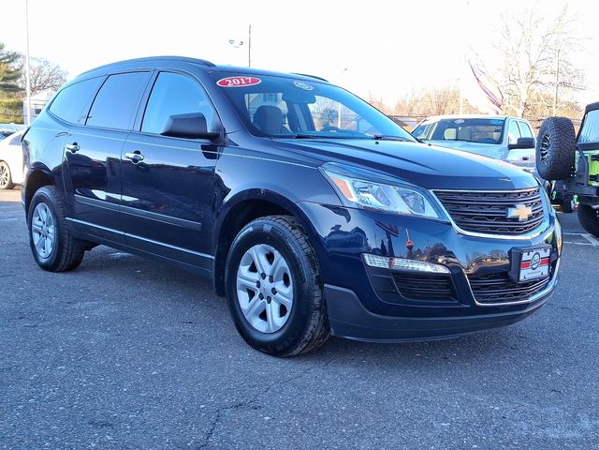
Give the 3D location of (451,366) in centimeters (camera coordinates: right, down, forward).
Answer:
(89, 82, 356)

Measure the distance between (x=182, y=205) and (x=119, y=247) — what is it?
1.03m

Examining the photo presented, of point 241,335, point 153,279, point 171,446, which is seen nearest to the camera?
point 171,446

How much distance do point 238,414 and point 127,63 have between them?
10.8ft

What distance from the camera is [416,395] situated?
124 inches

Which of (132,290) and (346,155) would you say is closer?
(346,155)

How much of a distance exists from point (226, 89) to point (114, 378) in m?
2.00

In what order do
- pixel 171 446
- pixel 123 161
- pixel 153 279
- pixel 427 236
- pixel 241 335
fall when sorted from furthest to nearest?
pixel 153 279 > pixel 123 161 > pixel 241 335 > pixel 427 236 > pixel 171 446

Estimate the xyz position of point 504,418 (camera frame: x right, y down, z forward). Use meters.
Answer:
(0.97, 0.91, 2.89)

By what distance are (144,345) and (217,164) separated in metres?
1.20

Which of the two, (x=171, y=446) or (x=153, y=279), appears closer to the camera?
(x=171, y=446)

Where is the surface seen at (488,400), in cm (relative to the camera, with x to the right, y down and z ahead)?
(96, 89, 310)

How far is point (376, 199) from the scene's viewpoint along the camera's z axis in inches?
125

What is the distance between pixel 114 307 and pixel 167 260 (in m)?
0.60

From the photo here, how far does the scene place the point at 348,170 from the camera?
3.28 metres

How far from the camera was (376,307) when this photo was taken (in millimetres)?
3139

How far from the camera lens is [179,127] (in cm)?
387

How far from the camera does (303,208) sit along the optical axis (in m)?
3.33

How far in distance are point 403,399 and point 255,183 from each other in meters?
1.47

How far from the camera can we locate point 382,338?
128 inches

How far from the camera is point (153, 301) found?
4.74 meters

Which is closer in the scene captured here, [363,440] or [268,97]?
[363,440]

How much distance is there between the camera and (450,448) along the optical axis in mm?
2596
